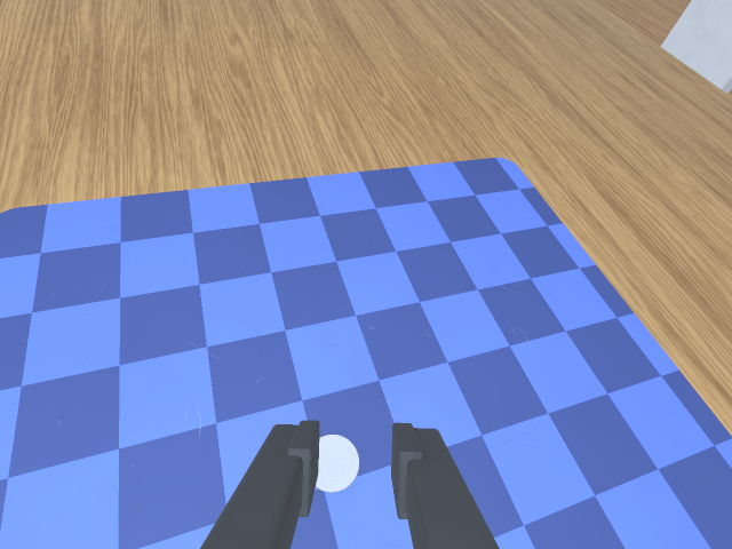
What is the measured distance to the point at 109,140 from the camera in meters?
0.279

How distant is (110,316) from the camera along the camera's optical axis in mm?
203

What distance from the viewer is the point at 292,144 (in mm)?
302

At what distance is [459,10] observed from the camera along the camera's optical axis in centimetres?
49.9

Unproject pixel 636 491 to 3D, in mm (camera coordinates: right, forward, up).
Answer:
(121, 187, -97)

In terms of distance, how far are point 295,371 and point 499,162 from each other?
0.227 meters

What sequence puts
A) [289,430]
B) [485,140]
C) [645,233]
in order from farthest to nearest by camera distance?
[485,140] > [645,233] > [289,430]

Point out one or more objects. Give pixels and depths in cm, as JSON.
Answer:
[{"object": "coin", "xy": [336, 463], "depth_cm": 17.5}]

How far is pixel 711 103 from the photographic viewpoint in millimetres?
440

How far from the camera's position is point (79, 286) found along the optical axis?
210 mm

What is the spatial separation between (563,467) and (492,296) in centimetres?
9.3

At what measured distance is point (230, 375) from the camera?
19.3 cm

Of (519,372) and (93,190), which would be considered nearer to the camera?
(519,372)

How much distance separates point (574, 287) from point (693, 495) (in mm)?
115

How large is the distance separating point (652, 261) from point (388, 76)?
0.862 ft

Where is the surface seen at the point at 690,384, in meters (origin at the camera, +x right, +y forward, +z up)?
(0.174, 0.225, -0.059)

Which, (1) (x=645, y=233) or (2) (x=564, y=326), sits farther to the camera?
(1) (x=645, y=233)

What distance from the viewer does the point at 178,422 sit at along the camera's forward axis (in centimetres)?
17.8
